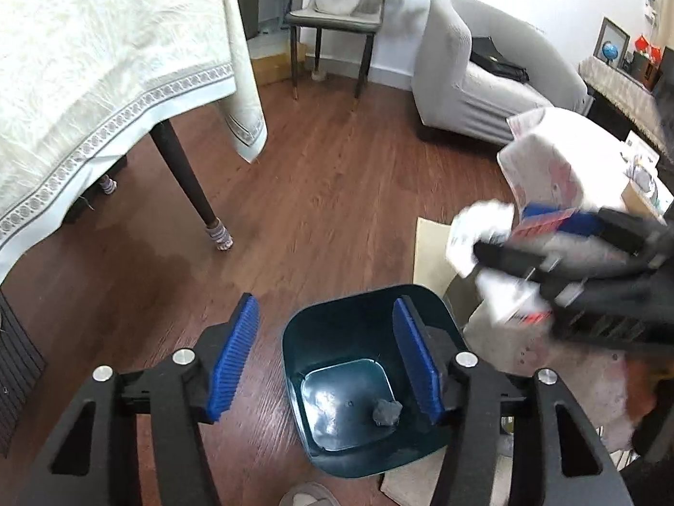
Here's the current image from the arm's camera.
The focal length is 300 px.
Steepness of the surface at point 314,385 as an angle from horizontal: 2°
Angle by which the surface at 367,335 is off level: 87°
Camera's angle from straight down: 37°
